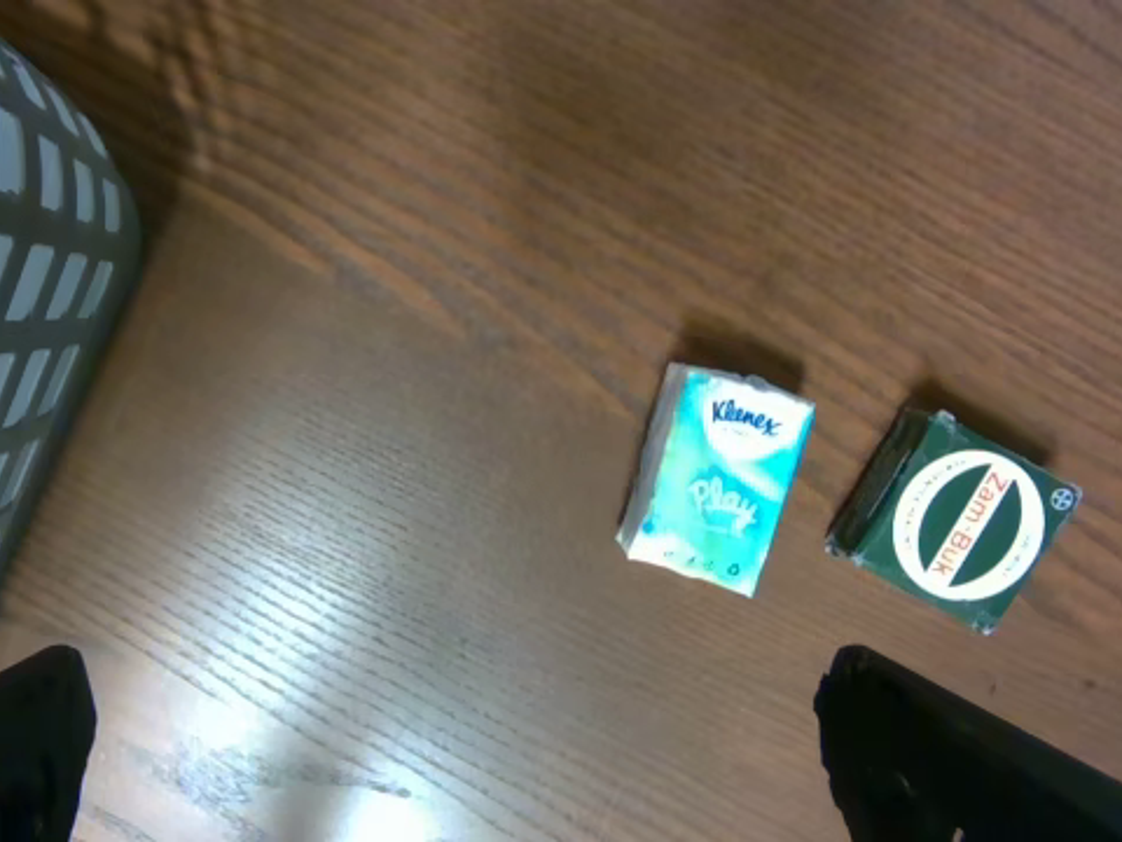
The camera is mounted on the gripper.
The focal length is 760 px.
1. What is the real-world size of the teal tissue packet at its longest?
~7.5cm
